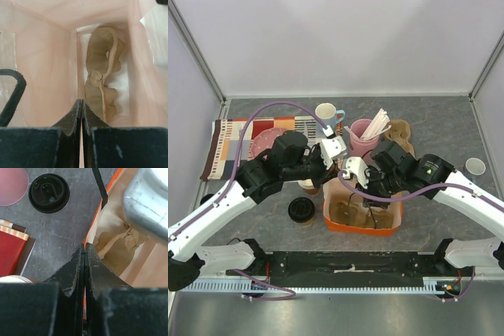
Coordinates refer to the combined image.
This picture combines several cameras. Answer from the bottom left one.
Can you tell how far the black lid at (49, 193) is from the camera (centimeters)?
about 42.4cm

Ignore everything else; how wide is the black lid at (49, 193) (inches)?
about 3.4in

